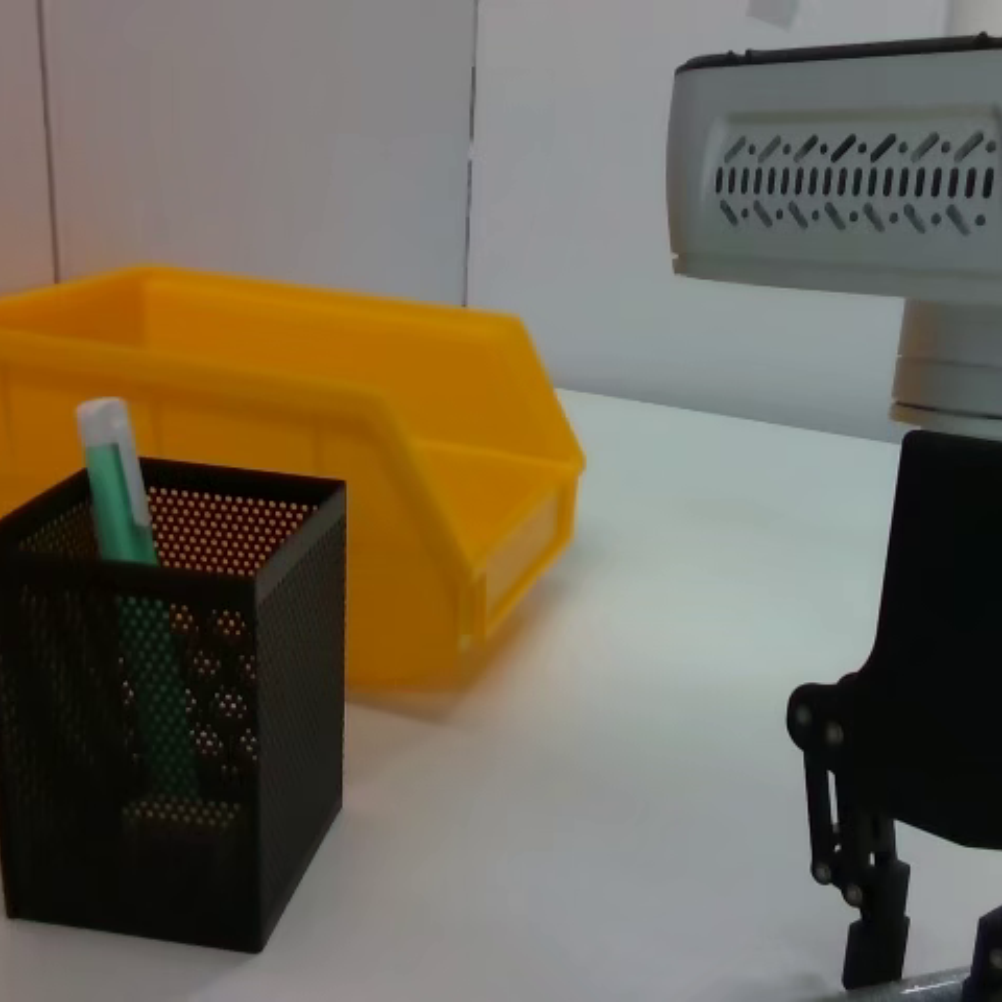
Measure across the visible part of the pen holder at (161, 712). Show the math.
Actual size ≈ 13.3 cm
Edge pixels: (156, 460), (156, 938)
Apparent size = 938 - 460 = 478 px
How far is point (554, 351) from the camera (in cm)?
93.1
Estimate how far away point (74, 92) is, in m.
0.532
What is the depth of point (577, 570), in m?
0.603
